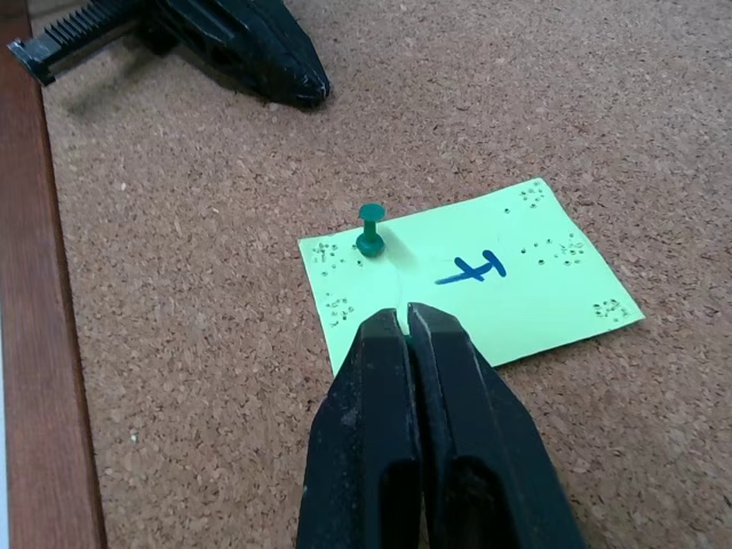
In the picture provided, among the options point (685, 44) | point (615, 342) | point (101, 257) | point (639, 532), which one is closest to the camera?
point (639, 532)

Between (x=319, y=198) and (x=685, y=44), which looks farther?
(x=685, y=44)

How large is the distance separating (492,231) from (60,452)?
4.90 inches

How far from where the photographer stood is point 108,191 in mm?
149

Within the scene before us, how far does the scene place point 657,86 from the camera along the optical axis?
15.5 centimetres

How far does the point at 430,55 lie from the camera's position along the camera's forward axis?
172mm

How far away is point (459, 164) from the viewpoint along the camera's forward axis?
5.66 inches

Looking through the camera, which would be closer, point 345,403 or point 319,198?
point 345,403

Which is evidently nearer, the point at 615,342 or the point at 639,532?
the point at 639,532

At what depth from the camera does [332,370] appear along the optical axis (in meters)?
0.11

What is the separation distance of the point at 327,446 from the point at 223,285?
7.6 cm

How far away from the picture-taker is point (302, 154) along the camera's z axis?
15.1cm

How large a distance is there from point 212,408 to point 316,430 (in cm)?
5.4

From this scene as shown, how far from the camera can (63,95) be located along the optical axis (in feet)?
0.59

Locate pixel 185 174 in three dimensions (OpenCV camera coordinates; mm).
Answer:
(-59, -34, 150)

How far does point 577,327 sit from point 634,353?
14mm

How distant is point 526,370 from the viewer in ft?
0.36

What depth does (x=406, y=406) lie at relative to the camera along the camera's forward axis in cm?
6.5

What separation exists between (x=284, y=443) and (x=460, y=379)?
0.05 meters

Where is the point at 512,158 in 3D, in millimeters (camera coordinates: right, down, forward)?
(48, -37, 143)

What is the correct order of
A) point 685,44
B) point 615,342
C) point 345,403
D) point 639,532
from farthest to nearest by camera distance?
point 685,44, point 615,342, point 639,532, point 345,403

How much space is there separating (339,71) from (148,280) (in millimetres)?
104

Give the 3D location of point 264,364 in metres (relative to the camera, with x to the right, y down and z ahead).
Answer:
(-0.025, 0.022, 0.114)
